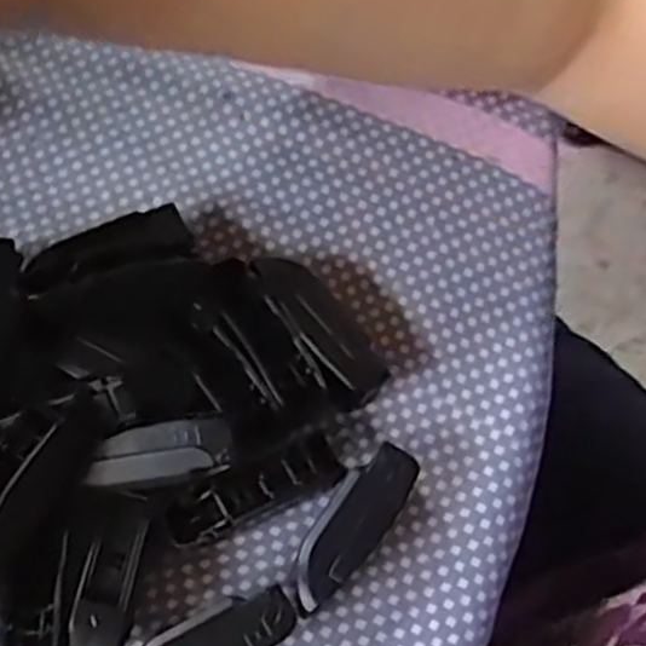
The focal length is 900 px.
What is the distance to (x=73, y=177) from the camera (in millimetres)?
307

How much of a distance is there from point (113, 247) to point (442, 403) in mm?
114

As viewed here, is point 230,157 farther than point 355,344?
Yes

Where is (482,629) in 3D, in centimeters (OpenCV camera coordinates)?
(4.7, 9.0, 26.4)

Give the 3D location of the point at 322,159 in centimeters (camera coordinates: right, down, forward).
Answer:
(-0.2, -5.4, 32.7)

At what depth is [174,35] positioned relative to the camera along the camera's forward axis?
0.27 metres

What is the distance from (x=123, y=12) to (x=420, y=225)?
121 millimetres

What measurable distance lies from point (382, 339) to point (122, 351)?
86 millimetres

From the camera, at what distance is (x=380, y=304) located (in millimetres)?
307

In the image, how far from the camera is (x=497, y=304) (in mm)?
314

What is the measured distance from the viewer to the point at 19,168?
12.02 inches

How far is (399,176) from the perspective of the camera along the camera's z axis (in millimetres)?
329

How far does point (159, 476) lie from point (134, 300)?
0.177 ft

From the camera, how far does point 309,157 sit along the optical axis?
0.33 meters

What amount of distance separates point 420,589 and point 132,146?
0.573 ft

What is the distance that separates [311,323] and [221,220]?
0.05 meters

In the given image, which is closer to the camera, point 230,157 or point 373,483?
point 373,483

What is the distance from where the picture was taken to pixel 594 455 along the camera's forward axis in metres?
0.51

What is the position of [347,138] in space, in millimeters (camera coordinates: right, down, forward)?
(6, -61, 332)

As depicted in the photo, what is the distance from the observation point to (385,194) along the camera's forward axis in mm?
325
